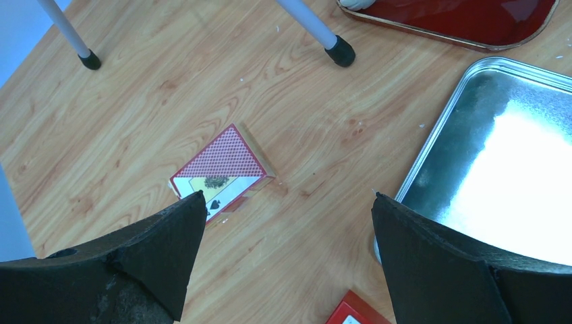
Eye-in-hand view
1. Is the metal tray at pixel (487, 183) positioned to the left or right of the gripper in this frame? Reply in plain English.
The answer is right.
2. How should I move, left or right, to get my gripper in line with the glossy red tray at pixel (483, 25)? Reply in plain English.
Looks like right.
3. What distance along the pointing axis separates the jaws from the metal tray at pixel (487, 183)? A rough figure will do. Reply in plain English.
Still 5 cm.
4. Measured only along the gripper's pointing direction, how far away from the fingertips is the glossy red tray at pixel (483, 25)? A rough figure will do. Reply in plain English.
Approx. 15 cm.
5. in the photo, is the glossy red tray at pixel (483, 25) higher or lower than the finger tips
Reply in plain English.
The glossy red tray at pixel (483, 25) is higher in the photo.
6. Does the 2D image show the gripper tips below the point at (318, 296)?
No.
